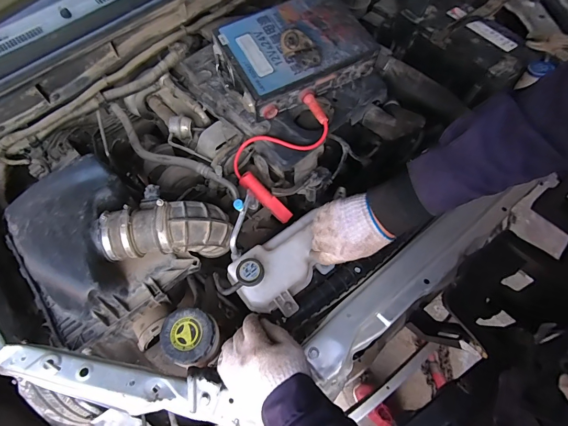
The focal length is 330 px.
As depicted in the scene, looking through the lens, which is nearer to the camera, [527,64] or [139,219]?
[139,219]

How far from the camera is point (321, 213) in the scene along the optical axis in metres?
0.552

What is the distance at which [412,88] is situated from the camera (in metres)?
0.811

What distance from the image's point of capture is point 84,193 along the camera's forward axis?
0.581 meters

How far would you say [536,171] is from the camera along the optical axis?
0.400 metres

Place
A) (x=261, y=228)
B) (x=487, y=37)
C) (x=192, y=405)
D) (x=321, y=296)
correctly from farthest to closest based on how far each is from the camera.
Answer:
1. (x=487, y=37)
2. (x=261, y=228)
3. (x=321, y=296)
4. (x=192, y=405)

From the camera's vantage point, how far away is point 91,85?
0.693 meters

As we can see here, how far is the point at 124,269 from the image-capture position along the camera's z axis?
0.590 m

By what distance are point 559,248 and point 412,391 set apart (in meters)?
1.051

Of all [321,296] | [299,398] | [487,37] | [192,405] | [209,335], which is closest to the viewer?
[299,398]

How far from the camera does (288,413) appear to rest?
0.406 metres

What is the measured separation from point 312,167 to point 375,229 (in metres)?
0.251

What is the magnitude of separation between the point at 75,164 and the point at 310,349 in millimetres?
567

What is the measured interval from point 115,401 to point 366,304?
0.410 meters

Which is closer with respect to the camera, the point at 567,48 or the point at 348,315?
the point at 348,315

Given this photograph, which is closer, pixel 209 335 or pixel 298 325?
pixel 209 335

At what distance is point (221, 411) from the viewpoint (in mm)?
480

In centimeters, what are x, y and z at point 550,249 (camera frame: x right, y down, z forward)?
(128.4, 17.9, 174.8)

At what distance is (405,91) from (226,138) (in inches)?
17.25

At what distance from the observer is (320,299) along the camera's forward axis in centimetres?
61.0

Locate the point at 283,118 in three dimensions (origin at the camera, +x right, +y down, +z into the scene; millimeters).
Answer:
(-4, -204, 718)

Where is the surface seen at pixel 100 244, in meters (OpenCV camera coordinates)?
(-0.316, 0.054, 0.547)

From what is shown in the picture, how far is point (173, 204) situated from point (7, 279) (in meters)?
0.464
